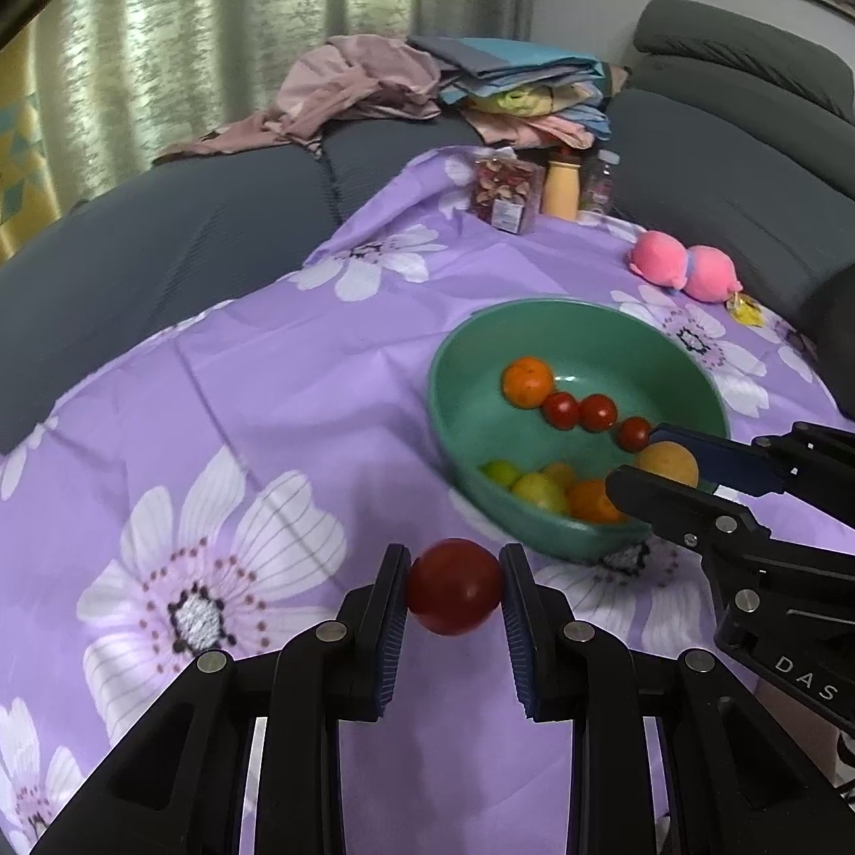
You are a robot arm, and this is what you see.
Which is longer, physically speaking: the orange fruit at 527,381 or the red tomato at 458,580? -> the orange fruit
camera-relative depth of the orange fruit at 527,381 versus the red tomato at 458,580: closer or farther? -> farther
Thinking about the red tomato at 458,580, would the red fruit at 596,408 need to go farther away from the camera or closer to the camera to end up in the same spot? -> closer
What horizontal direction, left or right, takes the purple flowered cloth at 235,473 to the red fruit at 596,408 in this picture? -> right
I need the purple flowered cloth at 235,473 at the orange fruit at 527,381. Do I move it left or right in the picture? -> right
compared to the purple flowered cloth at 235,473, is the red tomato at 458,580 closer to or farther from the camera? -> closer
Determine if the purple flowered cloth at 235,473 sits right or left of the green bowl at 596,348 in the picture. -> left
